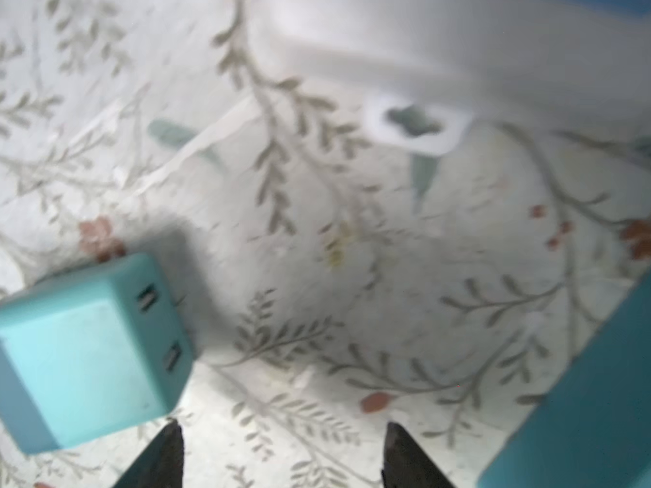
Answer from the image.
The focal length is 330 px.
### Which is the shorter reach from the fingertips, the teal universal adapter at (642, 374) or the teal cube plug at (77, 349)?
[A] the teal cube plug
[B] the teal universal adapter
A

